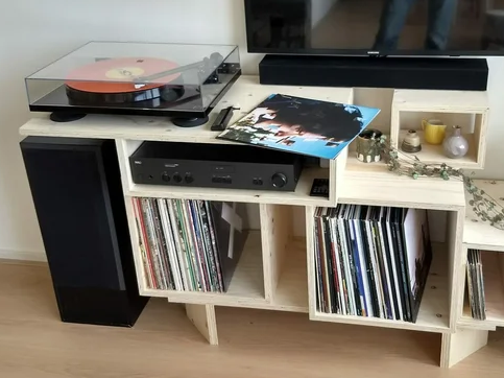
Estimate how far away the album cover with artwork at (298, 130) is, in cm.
154.9
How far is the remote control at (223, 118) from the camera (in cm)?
157.9
